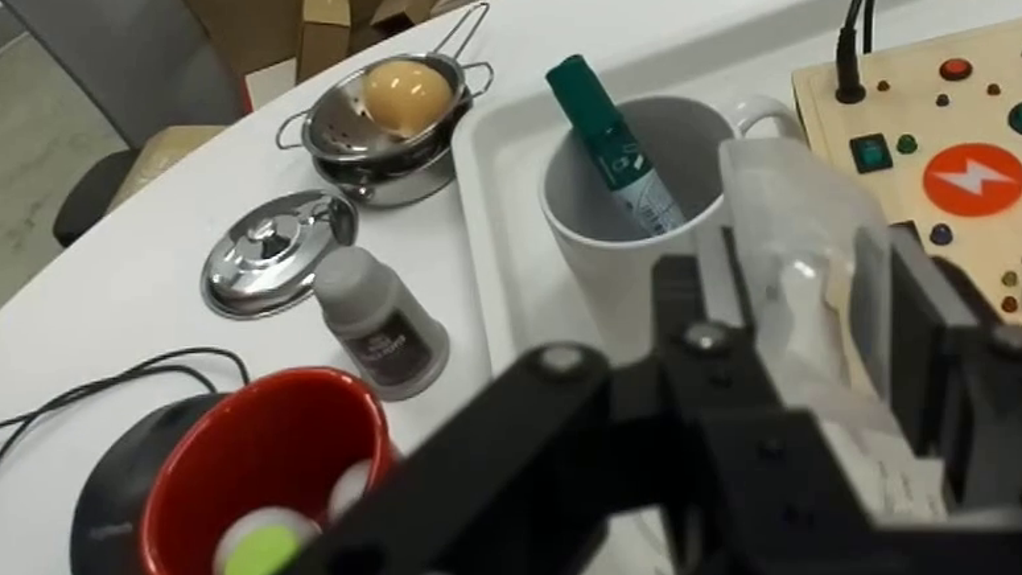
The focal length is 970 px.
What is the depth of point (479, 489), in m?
0.10
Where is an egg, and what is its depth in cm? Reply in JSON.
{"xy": [409, 94], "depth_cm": 56.0}
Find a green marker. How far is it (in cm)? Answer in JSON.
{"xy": [638, 189], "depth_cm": 38.6}
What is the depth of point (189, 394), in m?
0.50
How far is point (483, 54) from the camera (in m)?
0.65
